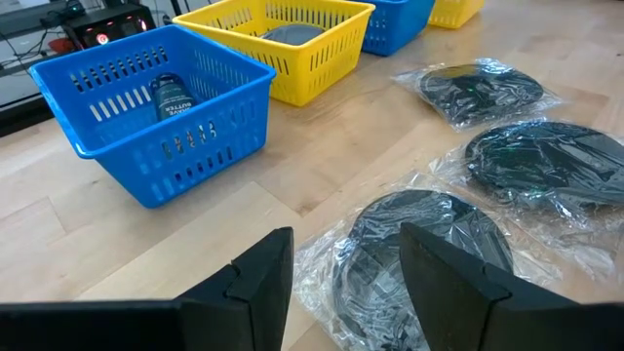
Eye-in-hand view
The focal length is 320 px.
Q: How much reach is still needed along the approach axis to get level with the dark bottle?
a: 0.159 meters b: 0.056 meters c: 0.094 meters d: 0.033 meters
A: a
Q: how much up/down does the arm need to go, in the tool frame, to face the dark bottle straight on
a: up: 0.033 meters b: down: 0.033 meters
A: a
